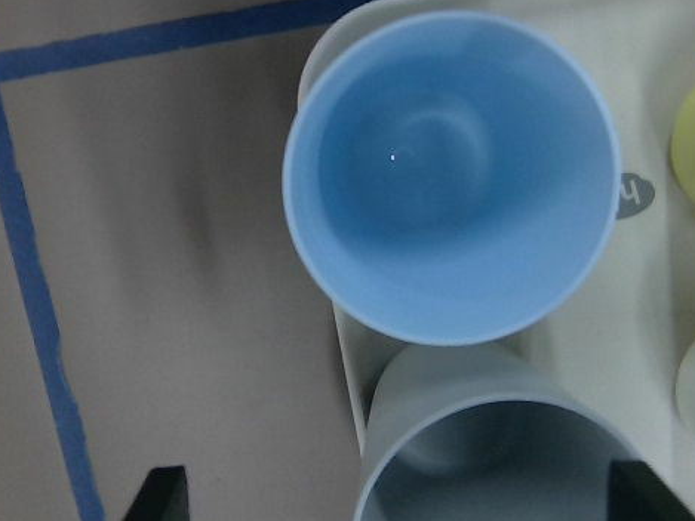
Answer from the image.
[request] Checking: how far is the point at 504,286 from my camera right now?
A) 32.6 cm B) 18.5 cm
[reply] B
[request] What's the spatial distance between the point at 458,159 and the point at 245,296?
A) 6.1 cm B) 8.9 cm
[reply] B
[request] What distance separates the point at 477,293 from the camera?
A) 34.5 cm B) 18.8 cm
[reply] B
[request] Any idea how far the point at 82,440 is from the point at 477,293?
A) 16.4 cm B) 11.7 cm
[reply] A
